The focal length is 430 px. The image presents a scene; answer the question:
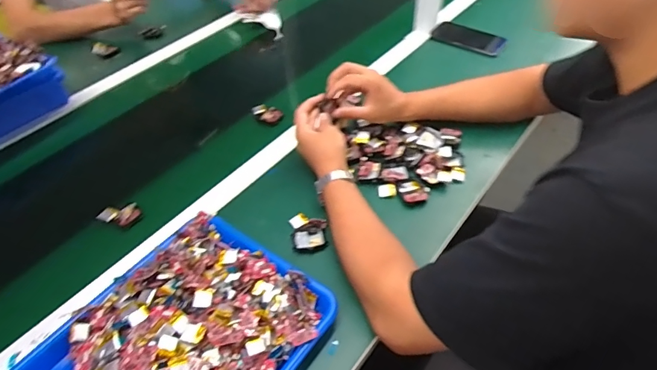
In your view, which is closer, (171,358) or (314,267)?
(171,358)

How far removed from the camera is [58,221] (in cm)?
96.6

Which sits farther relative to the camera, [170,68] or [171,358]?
[170,68]

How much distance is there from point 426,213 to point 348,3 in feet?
2.90

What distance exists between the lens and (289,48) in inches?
50.54

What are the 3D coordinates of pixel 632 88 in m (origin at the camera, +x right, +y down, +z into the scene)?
(0.286, -0.091, 0.408)

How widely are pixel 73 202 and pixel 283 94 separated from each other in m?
0.52

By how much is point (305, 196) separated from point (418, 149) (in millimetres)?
200

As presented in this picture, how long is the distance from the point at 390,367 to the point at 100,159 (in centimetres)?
75.3

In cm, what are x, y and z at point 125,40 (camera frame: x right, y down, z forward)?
(-50.3, -35.7, 107.5)

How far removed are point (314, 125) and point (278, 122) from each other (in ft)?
0.40

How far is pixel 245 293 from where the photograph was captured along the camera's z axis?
21.04 inches

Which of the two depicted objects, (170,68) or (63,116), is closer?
(63,116)

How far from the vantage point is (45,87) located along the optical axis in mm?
834

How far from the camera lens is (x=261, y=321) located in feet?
1.60

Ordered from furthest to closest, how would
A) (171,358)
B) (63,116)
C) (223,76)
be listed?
(223,76) > (63,116) > (171,358)

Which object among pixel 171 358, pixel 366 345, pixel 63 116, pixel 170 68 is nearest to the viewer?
pixel 171 358

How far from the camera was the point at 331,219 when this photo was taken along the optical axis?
58.8cm

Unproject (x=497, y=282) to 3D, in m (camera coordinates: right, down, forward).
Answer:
(0.153, 0.088, 0.393)

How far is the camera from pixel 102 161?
3.115 ft

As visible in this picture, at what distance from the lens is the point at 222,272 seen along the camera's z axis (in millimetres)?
537

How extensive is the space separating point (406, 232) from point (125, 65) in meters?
0.79

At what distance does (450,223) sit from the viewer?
2.013 ft
